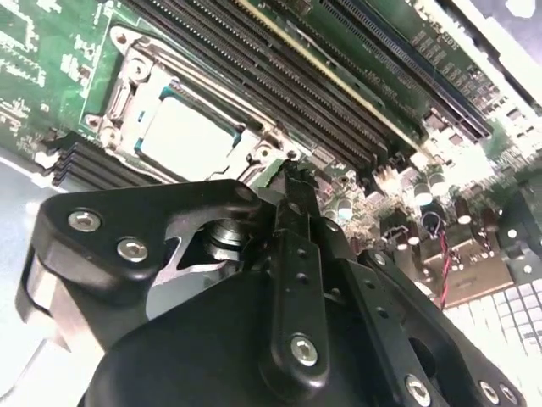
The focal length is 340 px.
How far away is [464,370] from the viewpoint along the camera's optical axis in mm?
79

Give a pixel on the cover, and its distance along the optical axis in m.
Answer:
(246, 144), 0.167 m

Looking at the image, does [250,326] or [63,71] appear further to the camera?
[63,71]

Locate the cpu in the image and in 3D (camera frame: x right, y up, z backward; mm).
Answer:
[182, 136], at (-44, 33, -168)

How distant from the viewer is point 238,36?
0.135 m

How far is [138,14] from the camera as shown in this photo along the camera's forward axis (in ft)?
0.446

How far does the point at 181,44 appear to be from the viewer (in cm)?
14.2

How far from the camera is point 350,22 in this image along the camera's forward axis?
11.8 cm

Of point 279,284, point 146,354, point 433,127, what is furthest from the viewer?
point 433,127

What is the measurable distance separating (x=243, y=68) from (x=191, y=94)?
28 millimetres

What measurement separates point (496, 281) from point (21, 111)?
26.9 centimetres

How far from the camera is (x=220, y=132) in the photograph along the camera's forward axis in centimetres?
16.4

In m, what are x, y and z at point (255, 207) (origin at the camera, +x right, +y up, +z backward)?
(-0.005, -0.002, -0.109)

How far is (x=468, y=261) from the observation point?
186mm

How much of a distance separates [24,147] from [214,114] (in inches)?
5.28

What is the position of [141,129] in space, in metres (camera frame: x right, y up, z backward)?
(-0.066, 0.037, -0.171)

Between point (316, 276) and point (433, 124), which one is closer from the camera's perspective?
point (316, 276)

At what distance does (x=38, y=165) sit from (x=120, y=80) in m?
0.083

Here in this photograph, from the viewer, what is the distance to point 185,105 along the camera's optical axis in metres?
0.156
